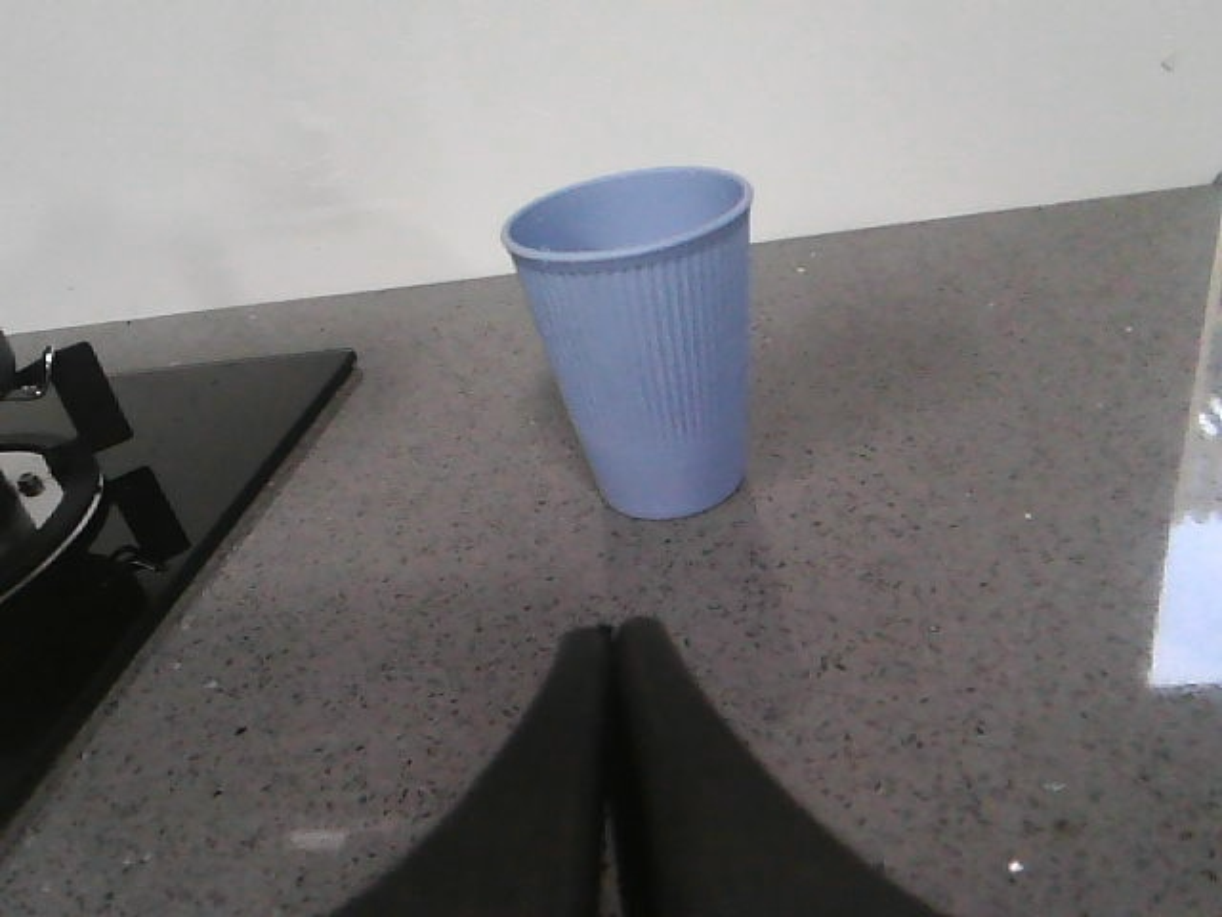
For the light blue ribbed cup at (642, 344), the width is 2.7 inches.
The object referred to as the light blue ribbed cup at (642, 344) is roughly 4.8 inches long.
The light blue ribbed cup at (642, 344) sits 11.2 inches from the camera.
